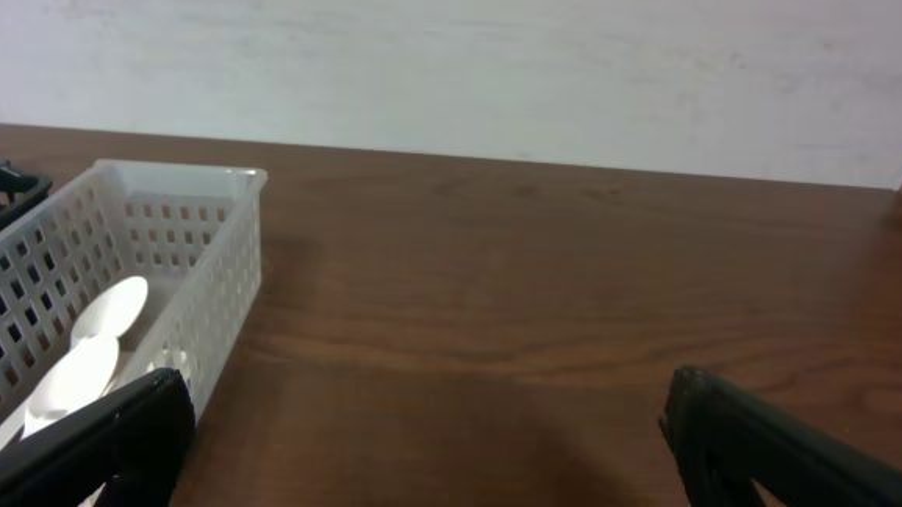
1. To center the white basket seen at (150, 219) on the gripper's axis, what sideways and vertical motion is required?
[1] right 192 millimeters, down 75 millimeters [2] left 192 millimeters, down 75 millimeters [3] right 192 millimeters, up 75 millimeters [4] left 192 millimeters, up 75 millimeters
2
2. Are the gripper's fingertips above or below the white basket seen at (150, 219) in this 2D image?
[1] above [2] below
2
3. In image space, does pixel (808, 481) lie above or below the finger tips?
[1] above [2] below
2
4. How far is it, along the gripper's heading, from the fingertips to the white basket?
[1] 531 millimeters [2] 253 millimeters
2
